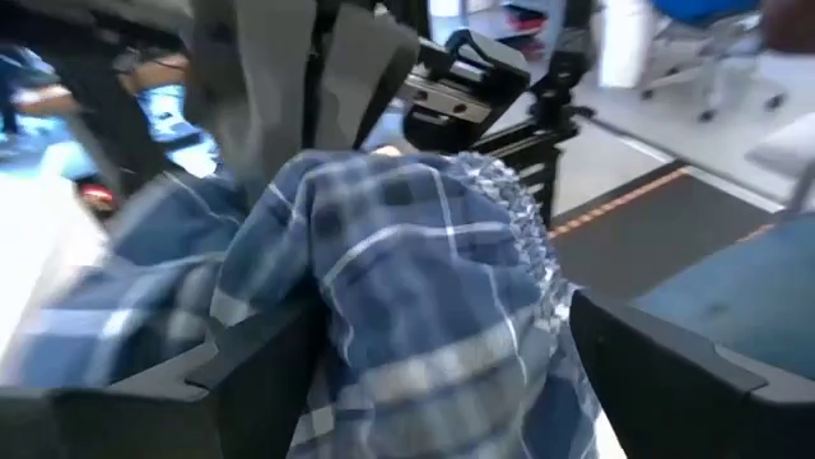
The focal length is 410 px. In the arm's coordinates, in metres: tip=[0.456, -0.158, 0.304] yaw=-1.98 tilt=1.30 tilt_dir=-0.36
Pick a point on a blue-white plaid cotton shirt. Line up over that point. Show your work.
Blue-white plaid cotton shirt: at (408, 293)
Where the gripper would land: (449, 306)
Gap right in the image ≈ -0.008 m
Gap up in the image ≈ -0.015 m (measured parallel to the ground, though from here the point appears above the landing spot)
Image right, in the arm's axes = (cos(yaw), sin(yaw)) = (cos(-1.98), sin(-1.98)) = (-0.398, -0.917)
Image up, in the arm's axes = (-sin(yaw), cos(yaw)) = (0.917, -0.398)
Move = gap right × image right + gap up × image up = -0.008 × (-0.398, -0.917) + (-0.015) × (0.917, -0.398) = (-0.011, 0.013) m
Target = tip + move = (0.456, -0.158) + (-0.011, 0.013) = (0.445, -0.145) m
Distance to move = √((-0.011)² + 0.013²) = 0.017 m
Lined up to begin with (within 0.02 m)? 0.017 < 0.02, so yes
